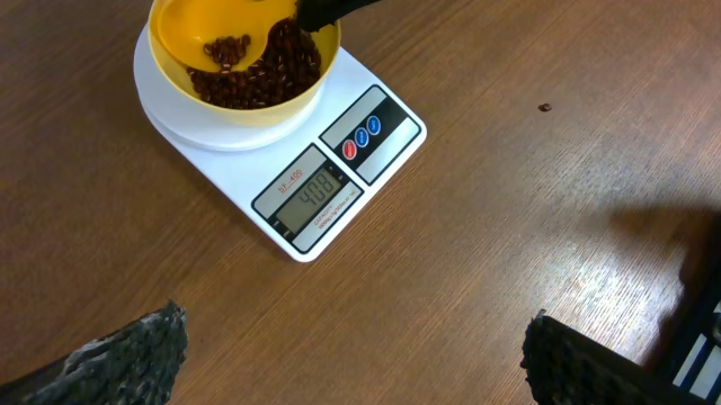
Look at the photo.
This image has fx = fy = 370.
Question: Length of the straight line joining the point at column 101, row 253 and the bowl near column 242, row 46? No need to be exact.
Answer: approximately 19 centimetres

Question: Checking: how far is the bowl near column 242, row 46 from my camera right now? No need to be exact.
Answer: approximately 25 centimetres

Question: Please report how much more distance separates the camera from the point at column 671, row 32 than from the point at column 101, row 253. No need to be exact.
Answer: approximately 10 centimetres

